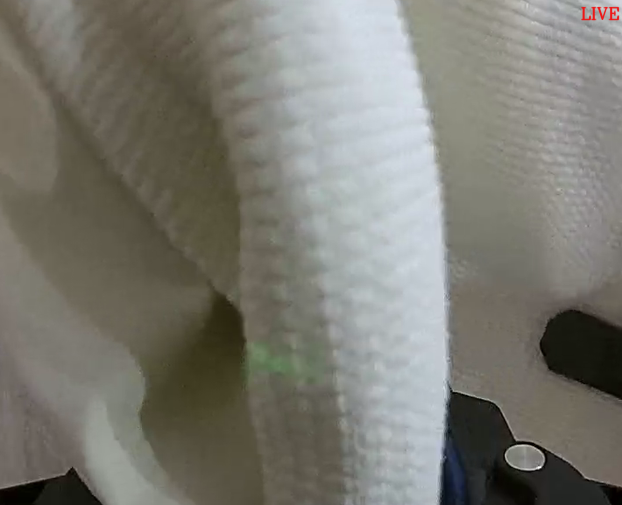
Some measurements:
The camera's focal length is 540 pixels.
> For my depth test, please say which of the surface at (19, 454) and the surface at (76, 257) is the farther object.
surface at (19, 454)
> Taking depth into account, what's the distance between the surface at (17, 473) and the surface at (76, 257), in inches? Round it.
10
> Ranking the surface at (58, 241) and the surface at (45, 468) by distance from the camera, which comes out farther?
surface at (45, 468)
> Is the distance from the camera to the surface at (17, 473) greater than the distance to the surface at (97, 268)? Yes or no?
Yes.
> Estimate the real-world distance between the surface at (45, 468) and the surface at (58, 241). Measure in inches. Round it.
9
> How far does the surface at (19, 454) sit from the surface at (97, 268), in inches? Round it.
9
